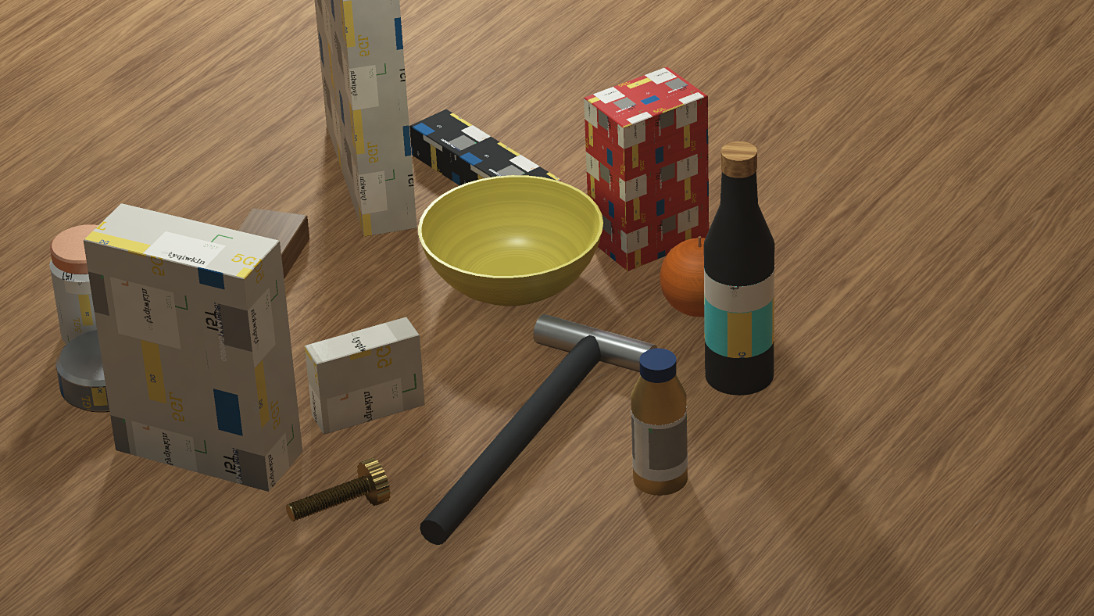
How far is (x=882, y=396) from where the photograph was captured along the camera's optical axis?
2.57m

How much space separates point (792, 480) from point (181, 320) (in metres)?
0.52

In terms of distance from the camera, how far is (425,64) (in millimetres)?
3064

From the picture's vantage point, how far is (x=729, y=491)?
247.4 cm

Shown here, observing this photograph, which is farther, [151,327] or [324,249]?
[324,249]

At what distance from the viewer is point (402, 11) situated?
315.6cm

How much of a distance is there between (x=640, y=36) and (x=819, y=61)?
19.1 cm

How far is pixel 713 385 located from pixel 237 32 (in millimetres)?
803

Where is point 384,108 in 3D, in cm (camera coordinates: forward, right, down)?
(273.3, -14.9, -18.3)

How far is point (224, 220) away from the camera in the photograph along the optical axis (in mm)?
2840

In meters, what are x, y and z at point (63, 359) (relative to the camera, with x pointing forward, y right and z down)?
(2.604, -0.422, 0.045)

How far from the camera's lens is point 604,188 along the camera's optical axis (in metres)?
2.72

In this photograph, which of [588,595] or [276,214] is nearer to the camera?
[588,595]

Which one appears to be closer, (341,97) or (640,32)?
(341,97)

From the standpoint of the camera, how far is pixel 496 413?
2.58m

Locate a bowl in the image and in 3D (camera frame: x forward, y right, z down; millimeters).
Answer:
(511, 238), at (2773, -33, -65)

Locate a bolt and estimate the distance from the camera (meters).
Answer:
(334, 496), 2.452 meters

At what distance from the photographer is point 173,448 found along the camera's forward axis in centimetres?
251.8

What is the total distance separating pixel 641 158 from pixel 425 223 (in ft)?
0.68
